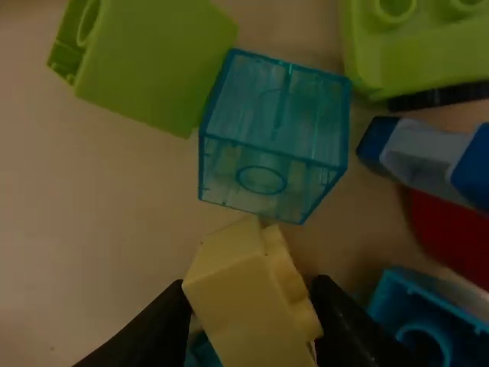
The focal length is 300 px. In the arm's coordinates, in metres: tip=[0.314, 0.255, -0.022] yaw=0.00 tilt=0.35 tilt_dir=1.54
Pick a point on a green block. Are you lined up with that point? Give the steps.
Green block: at (153, 64)
Going straight down, the gripper lands at: (252, 294)
Offset right in the image ≈ -0.021 m
Offset up in the image ≈ 0.065 m
Image right, in the arm's axes = (cos(yaw), sin(yaw)) = (cos(0.00), sin(0.00)) = (1.000, 0.000)
Image up, in the arm's axes = (-sin(yaw), cos(yaw)) = (0.000, 1.000)
Move = offset right × image right + offset up × image up = -0.021 × (1.000, 0.000) + 0.065 × (0.000, 1.000) = (-0.021, 0.065) m
Target = tip + move = (0.314, 0.255) + (-0.021, 0.065) = (0.293, 0.320) m
Distance to move = √((-0.021)² + 0.065²) = 0.068 m
Lined up (within 0.02 m)? 0.068 ≥ 0.02, so no
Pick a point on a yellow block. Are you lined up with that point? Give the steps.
Yellow block: at (248, 306)
Going straight down, the gripper lands at: (252, 294)
Offset right in the image ≈ -0.001 m
Offset up in the image ≈ 0.011 m (measured in the arm's xy plane; from this camera angle, the point appears below the landing spot)
Image right, in the arm's axes = (cos(yaw), sin(yaw)) = (cos(0.00), sin(0.00)) = (1.000, 0.000)
Image up, in the arm's axes = (-sin(yaw), cos(yaw)) = (0.000, 1.000)
Move = offset right × image right + offset up × image up = -0.001 × (1.000, 0.000) + 0.011 × (0.000, 1.000) = (-0.001, 0.011) m
Target = tip + move = (0.314, 0.255) + (-0.001, 0.011) = (0.313, 0.266) m
Distance to move = √((-0.001)² + 0.011²) = 0.011 m
Lined up (within 0.02 m)? 0.011 < 0.02, so yes
